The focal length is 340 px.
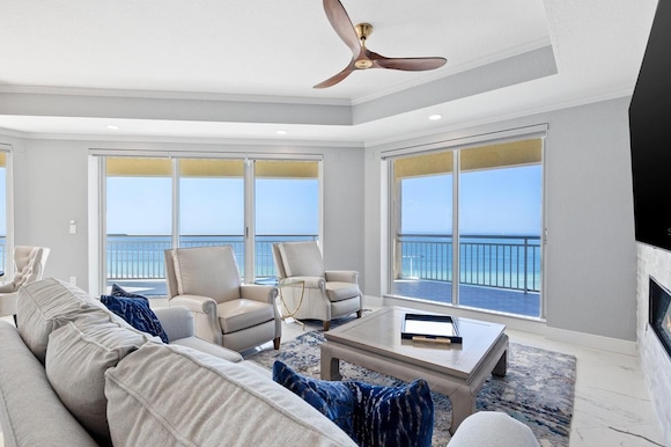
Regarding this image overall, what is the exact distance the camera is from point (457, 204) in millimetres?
4187

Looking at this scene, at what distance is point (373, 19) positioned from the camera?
2.50 metres

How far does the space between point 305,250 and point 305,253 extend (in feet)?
0.11

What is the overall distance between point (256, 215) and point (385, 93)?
2.42 m

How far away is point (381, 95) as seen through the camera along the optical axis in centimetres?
387

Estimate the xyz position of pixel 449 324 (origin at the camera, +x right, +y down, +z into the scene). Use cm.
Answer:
(82, 73, 244)

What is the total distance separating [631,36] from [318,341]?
3249 mm

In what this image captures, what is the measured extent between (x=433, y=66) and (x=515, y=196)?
2604mm

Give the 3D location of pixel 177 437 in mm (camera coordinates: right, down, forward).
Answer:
(-248, 336, 536)

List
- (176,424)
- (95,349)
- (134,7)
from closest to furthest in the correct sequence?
(176,424), (95,349), (134,7)

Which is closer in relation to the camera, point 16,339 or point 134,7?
point 16,339

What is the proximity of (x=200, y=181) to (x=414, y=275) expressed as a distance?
12.8ft

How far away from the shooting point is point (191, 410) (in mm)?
563

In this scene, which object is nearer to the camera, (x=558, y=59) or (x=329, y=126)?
(x=558, y=59)

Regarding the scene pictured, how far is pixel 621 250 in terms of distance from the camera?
3016mm

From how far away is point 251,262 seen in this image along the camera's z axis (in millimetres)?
4833

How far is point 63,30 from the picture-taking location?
8.68ft

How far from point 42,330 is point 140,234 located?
183 inches

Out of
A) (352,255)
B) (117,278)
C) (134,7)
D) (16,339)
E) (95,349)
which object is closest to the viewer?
(95,349)

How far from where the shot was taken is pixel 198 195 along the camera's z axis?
5.00 meters

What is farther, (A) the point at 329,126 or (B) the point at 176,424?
(A) the point at 329,126

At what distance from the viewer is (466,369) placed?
1720 mm

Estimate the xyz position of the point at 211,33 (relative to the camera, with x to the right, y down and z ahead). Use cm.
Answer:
(-95, -146, 268)
